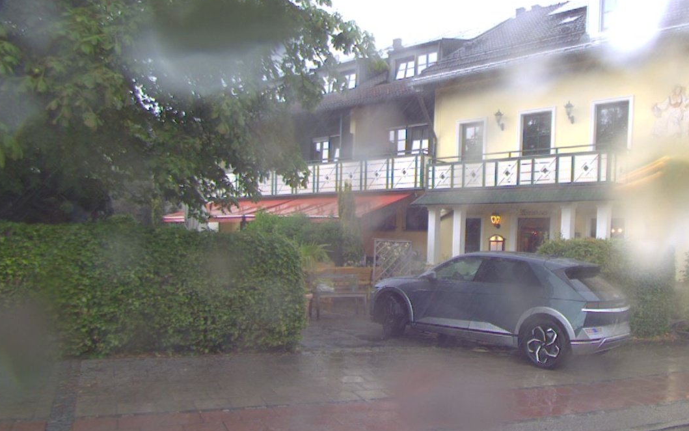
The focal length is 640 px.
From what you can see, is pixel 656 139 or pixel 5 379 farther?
pixel 656 139

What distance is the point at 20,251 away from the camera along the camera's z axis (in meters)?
7.93

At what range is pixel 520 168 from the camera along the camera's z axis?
1679cm

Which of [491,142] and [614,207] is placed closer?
[614,207]

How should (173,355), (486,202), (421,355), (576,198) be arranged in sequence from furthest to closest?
1. (486,202)
2. (576,198)
3. (421,355)
4. (173,355)

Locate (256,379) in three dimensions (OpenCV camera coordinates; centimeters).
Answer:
(-116, 211, 865)

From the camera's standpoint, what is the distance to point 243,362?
874 centimetres

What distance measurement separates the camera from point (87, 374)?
761 cm

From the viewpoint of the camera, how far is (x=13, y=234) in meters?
7.92

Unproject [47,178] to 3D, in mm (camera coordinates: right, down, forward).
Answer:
(-3951, -448, 9241)

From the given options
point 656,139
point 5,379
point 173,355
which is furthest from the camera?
point 656,139

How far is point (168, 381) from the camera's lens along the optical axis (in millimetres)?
8362

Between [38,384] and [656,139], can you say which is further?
[656,139]

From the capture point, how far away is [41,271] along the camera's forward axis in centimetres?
800

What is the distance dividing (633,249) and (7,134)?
417 inches

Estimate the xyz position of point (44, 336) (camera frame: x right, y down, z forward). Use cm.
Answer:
(-358, 143, 814)

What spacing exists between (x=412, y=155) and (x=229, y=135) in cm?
1272

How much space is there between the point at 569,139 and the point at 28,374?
46.7 ft

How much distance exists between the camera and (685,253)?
12.8 m

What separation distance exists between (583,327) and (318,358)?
12.3 feet

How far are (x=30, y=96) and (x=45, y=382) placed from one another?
315cm

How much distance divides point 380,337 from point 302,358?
195cm

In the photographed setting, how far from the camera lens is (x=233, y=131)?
28.0 ft
